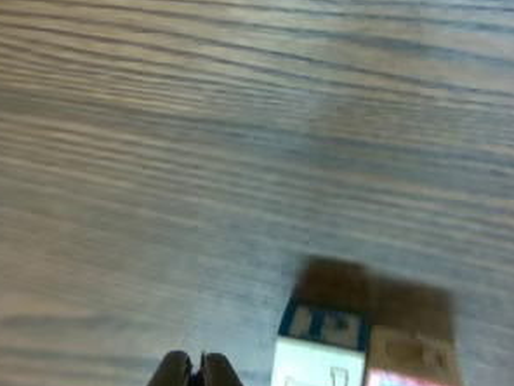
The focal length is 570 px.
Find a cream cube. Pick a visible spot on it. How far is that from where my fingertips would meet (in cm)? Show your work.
Where the fingertips would meet: at (191, 383), depth ≈ 9.5 cm
Cream cube: at (323, 334), depth ≈ 19.3 cm
Forward = object depth - fingertip depth = 19.3 - 9.5 = 9.8 cm
Right of the fingertips ≈ 4.5 cm
Down from the fingertips ≈ 1.9 cm
Straight-line distance = sqrt(forward^2 + right^2 + down^2) = sqrt(9.8^2 + 4.5^2 + 1.9^2) = 10.9 cm
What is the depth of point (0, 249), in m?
0.254
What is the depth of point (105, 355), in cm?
25.0
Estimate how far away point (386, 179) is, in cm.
19.5
